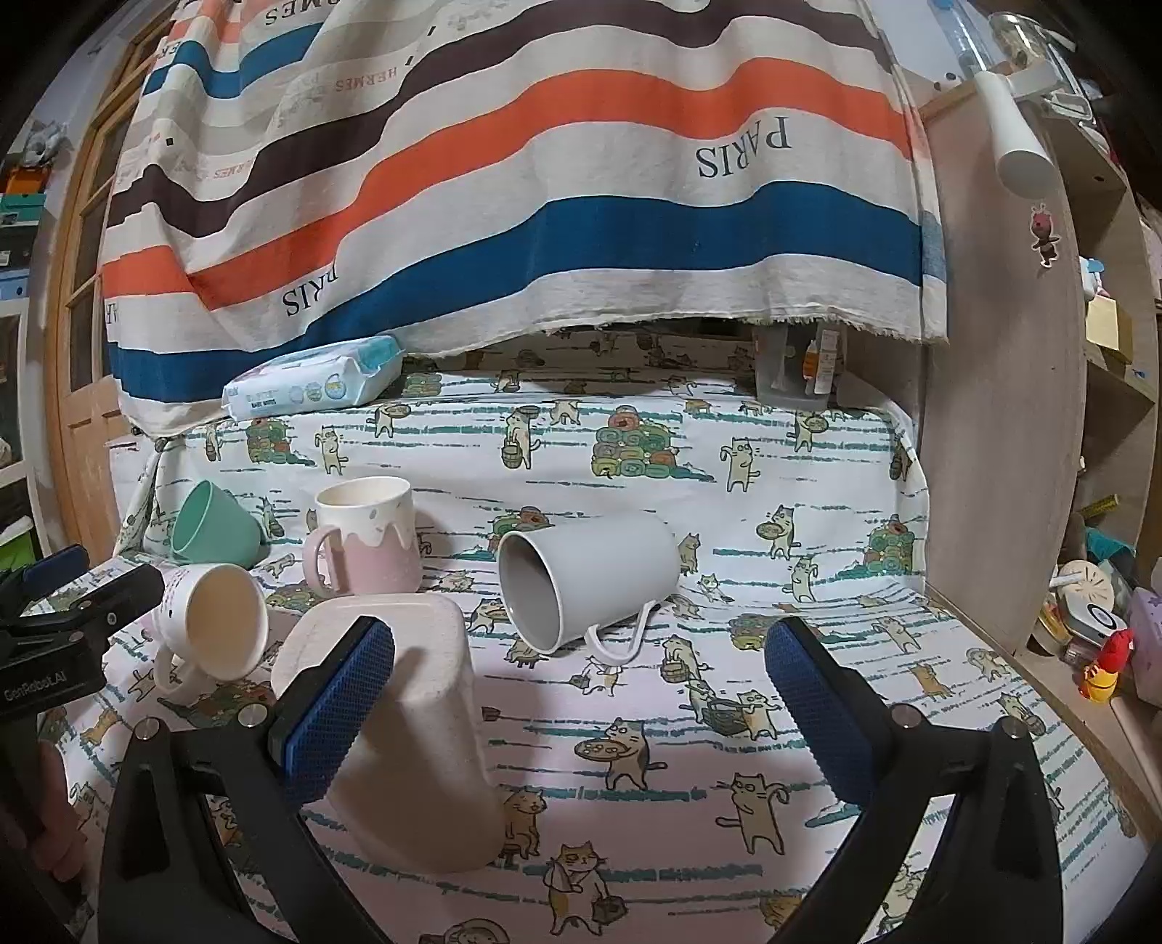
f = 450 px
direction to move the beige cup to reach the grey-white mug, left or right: right
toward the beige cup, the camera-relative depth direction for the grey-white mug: closer
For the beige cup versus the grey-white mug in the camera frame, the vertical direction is down.
